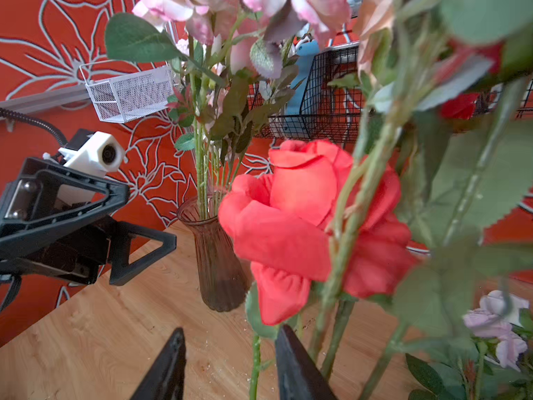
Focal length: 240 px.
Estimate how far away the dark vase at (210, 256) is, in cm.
46.6
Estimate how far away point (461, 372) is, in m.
0.32
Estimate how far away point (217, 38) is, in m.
0.17
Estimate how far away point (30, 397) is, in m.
0.42
